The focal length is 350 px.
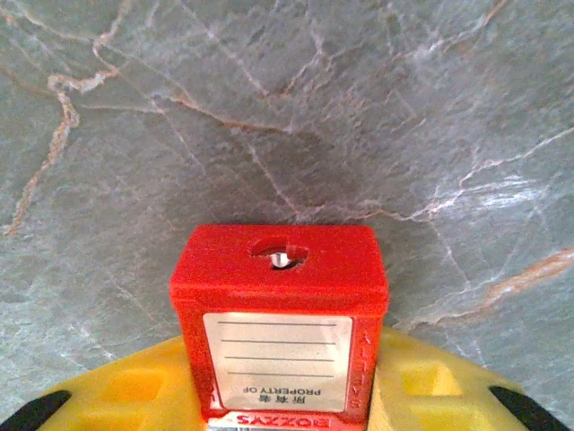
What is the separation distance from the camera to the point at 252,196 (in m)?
0.07

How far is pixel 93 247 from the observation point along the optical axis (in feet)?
0.28

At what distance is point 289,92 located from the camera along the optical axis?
65mm

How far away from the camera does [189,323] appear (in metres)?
0.07

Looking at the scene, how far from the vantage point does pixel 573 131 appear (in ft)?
0.21

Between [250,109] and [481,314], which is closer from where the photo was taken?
[250,109]

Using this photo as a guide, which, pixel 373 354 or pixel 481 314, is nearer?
pixel 373 354

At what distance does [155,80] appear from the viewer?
0.213ft

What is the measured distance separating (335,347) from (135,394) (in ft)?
0.14

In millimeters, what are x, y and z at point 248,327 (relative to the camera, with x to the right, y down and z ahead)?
(-6, 20, 65)

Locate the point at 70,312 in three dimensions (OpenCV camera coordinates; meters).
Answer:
(-0.059, 0.027, 0.096)

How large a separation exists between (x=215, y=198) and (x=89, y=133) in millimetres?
28

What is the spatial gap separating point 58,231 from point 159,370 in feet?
0.14

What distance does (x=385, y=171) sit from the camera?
7.1 centimetres

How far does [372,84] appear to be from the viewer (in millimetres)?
63

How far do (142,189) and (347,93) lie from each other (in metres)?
0.05
